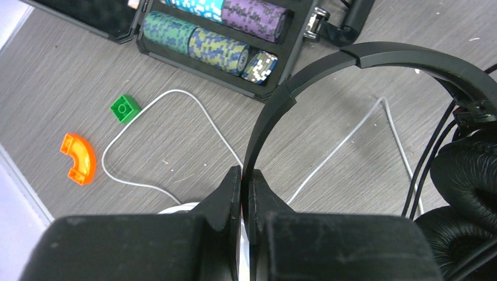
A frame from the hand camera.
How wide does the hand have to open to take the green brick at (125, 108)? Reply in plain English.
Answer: Side to side, the width of the green brick at (125, 108) is about 3.8 centimeters.
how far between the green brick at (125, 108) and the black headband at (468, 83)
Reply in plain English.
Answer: The distance from the green brick at (125, 108) to the black headband at (468, 83) is 40.4 centimeters.
